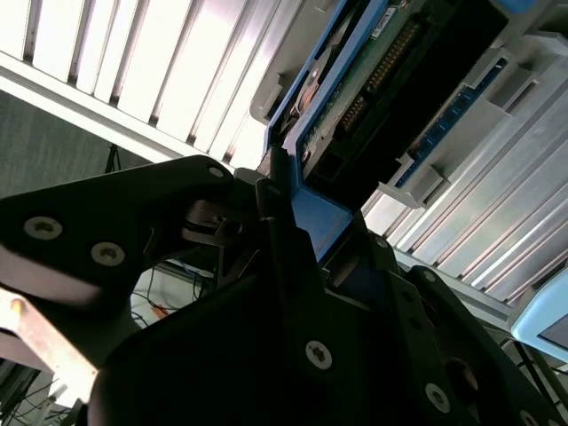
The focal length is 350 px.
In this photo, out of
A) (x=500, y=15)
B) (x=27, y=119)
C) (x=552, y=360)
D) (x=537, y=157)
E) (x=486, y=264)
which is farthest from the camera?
(x=552, y=360)

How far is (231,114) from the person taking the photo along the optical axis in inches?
13.26

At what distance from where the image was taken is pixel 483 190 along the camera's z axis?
0.368 metres

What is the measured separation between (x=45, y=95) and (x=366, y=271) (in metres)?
0.358

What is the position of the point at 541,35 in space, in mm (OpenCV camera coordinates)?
(199, -134, 267)

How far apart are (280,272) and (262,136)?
27.8 centimetres

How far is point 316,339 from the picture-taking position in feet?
0.231

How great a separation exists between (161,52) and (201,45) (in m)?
0.038

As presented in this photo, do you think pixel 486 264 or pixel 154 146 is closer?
pixel 154 146

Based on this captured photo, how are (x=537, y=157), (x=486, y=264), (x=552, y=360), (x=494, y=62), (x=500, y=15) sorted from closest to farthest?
1. (x=500, y=15)
2. (x=494, y=62)
3. (x=537, y=157)
4. (x=486, y=264)
5. (x=552, y=360)

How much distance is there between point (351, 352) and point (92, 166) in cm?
139.1

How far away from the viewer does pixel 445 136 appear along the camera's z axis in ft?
1.004

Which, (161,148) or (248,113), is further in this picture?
(161,148)

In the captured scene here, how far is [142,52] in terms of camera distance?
1.017ft

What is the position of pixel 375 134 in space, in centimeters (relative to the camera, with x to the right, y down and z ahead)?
(3.2, -2.6, 12.1)

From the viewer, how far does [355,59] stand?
0.139 meters

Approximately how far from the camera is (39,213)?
72 mm

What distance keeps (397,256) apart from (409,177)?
124 millimetres

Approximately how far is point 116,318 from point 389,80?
10.3 cm

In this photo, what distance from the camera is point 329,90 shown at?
147 mm

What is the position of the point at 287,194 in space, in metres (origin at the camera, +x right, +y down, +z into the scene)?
(0.001, -0.005, 0.120)

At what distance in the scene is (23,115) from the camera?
1.179m

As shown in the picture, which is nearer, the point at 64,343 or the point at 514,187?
the point at 64,343
